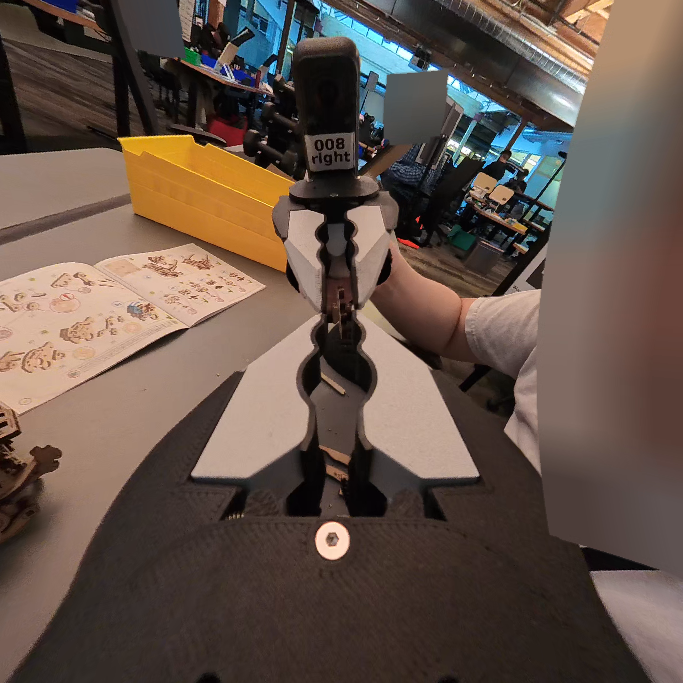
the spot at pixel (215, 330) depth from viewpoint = 338 millimetres.
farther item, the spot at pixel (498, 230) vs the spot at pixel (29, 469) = The spot at pixel (498, 230).
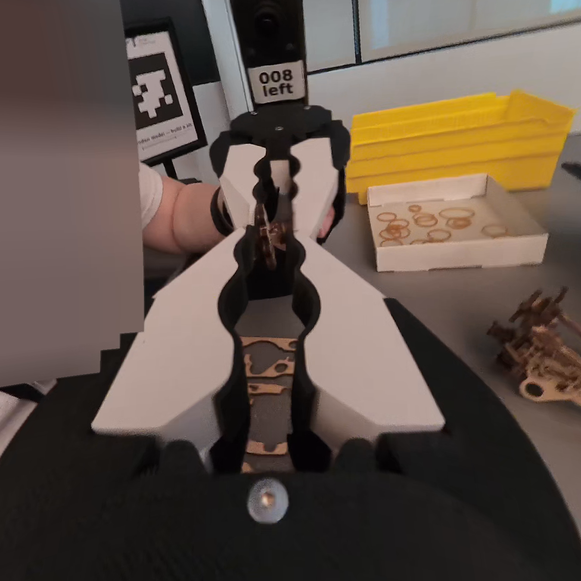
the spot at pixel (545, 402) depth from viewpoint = 262 millimetres.
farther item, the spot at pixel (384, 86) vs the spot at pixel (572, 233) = The spot at pixel (384, 86).
